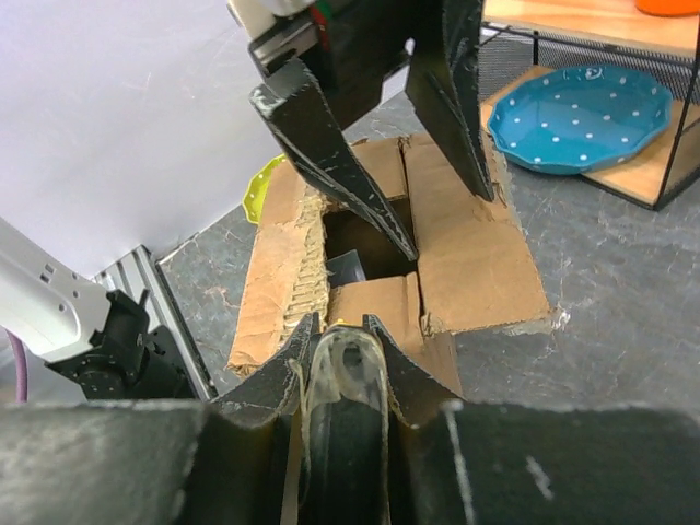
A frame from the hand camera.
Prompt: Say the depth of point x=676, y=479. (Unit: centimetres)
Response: 3.1

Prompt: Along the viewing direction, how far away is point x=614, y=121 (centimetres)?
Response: 50.0

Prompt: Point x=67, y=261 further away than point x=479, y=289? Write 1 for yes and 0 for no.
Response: 1

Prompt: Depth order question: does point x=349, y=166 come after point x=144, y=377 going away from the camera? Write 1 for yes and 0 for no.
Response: 0

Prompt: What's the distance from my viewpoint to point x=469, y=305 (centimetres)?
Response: 19.4

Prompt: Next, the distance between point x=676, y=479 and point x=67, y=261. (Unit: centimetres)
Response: 79.7

